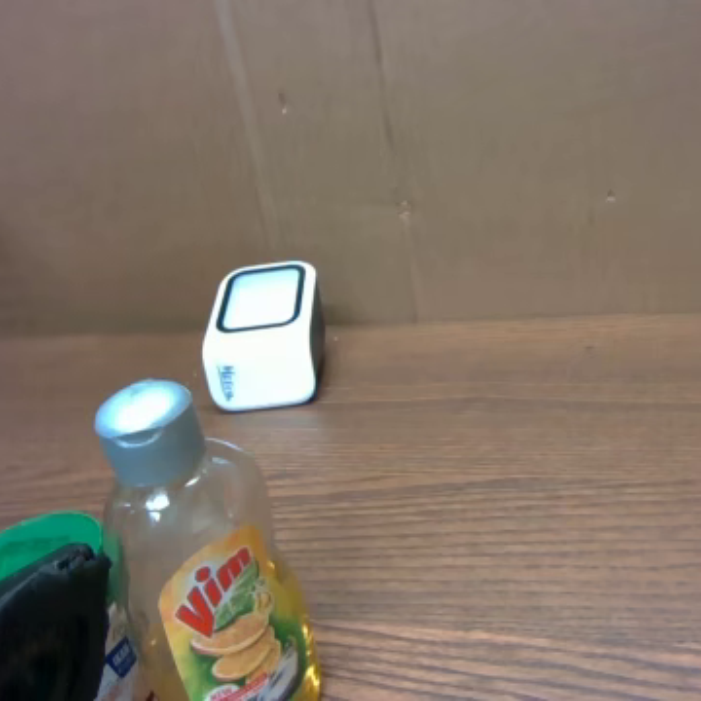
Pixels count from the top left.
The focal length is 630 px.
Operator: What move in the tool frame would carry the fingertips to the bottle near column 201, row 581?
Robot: left 83 millimetres, then down 95 millimetres, then forward 94 millimetres
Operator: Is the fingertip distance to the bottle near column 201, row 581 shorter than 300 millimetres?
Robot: yes
